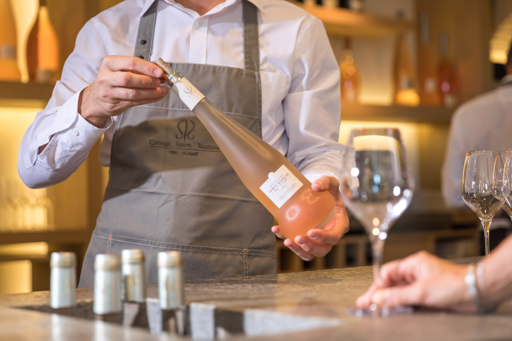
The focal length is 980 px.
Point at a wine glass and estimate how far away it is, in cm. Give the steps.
Pixel: (377, 186)
Edge pixels: (375, 127), (381, 314)
Size in the image = √((381 - 375)² + (314 - 127)²) = 187 px
Actual size ≈ 20.4 cm
Distance = focal length × actual size / size in the image = 980 × 20.4 / 187 = 106.9 cm
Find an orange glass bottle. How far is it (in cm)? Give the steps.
Pixel: (258, 165)
Edge pixels: (156, 61), (320, 227)
Size in the image = √((320 - 156)² + (227 - 61)²) = 233 px
Actual size ≈ 33.6 cm
Distance = focal length × actual size / size in the image = 980 × 33.6 / 233 = 141.3 cm
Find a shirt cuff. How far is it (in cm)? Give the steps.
Pixel: (77, 126)
Edge pixels: (60, 107), (94, 144)
Size in the image = √((94 - 60)² + (144 - 107)²) = 50 px
Actual size ≈ 7.6 cm
Distance = focal length × actual size / size in the image = 980 × 7.6 / 50 = 149.0 cm
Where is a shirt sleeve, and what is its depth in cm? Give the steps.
Pixel: (314, 105)
Edge pixels: (312, 16), (315, 179)
Size in the image = √((315 - 312)² + (179 - 16)²) = 163 px
Actual size ≈ 27.1 cm
Distance = focal length × actual size / size in the image = 980 × 27.1 / 163 = 162.9 cm
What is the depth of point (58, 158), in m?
1.537
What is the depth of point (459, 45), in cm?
338.2
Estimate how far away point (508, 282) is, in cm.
106.4
